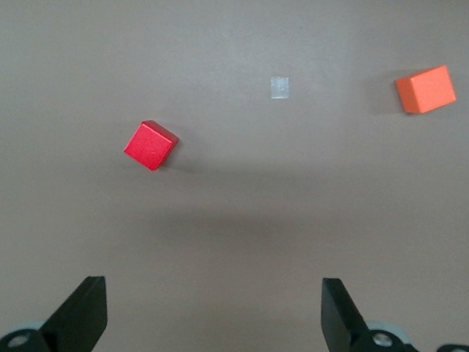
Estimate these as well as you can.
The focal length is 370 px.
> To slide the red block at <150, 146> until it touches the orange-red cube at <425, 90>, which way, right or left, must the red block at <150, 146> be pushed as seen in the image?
right
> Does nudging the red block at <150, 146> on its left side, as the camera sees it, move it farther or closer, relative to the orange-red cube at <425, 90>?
closer
